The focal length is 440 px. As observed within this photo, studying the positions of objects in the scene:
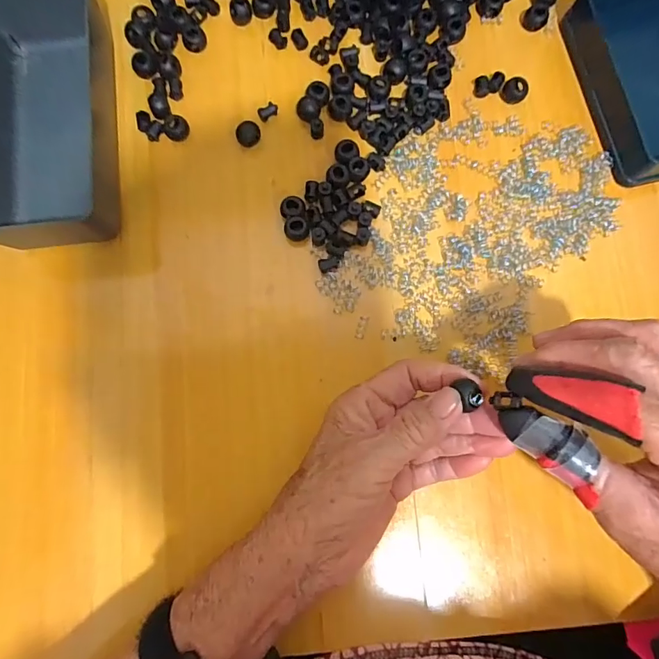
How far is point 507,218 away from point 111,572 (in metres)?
0.358

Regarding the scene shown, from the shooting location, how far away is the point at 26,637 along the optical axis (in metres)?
0.270

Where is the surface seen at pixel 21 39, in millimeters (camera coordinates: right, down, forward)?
(-234, -219, 334)

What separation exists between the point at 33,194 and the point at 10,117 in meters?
0.057

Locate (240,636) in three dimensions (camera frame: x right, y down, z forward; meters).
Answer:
(-0.043, 0.149, 0.214)

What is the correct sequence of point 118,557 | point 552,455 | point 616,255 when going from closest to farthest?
point 552,455, point 118,557, point 616,255

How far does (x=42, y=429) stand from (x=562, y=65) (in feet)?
1.514

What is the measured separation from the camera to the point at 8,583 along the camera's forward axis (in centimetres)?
27.8

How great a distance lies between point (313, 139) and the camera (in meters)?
0.329

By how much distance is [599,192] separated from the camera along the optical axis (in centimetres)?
32.0

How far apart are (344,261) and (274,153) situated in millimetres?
101

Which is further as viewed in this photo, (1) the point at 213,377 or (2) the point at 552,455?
(1) the point at 213,377

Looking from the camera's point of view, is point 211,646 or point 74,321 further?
point 74,321

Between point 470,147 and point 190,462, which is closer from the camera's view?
point 190,462

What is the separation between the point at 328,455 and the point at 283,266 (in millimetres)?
147

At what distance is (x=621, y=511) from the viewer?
187mm

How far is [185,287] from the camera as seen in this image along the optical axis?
12.39 inches

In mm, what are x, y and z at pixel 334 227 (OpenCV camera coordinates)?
(3, -72, 310)

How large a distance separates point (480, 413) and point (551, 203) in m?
0.182

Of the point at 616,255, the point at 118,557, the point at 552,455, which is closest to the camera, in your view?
the point at 552,455

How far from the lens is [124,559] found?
281 millimetres

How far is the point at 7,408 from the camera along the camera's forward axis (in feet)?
0.968

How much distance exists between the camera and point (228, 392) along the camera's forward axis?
29.6 cm
